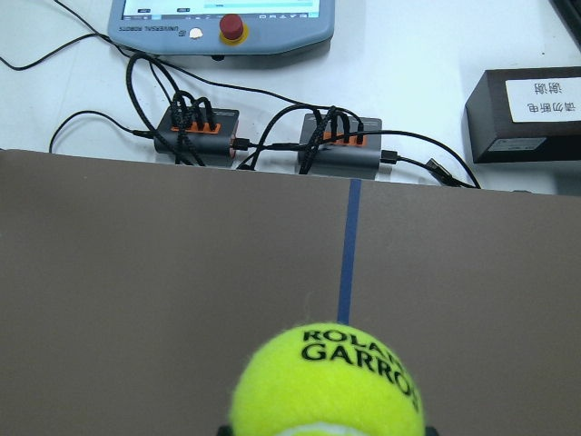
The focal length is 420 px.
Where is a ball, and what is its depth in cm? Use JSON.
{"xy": [323, 379], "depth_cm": 13.3}
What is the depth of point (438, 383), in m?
0.339
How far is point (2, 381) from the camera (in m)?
0.369
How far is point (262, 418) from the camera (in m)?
0.131
